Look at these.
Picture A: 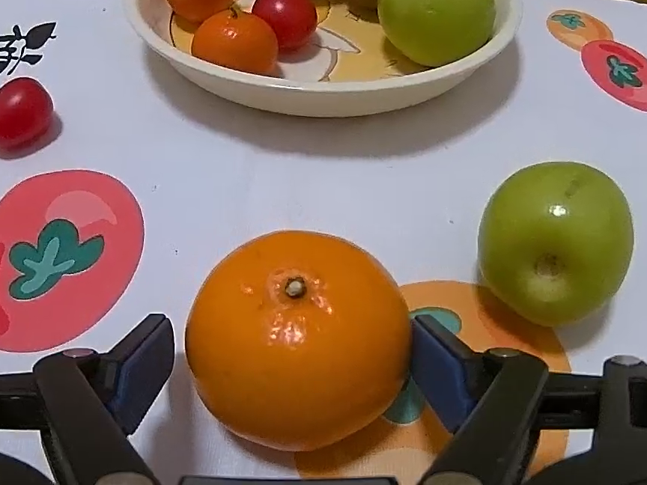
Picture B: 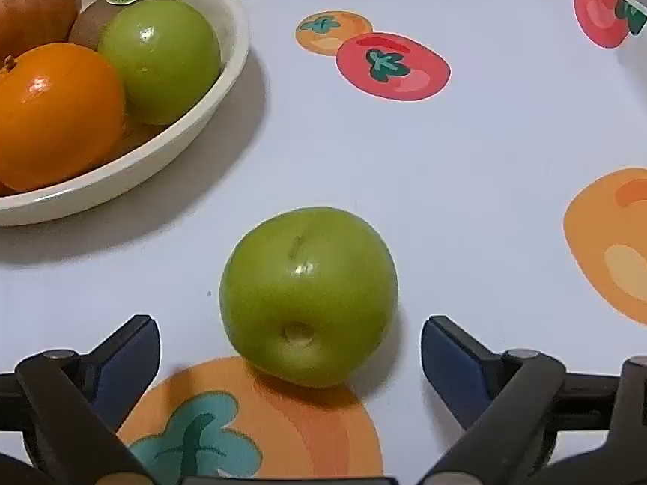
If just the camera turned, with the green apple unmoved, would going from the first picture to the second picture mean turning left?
no

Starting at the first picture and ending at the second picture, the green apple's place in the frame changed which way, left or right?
left

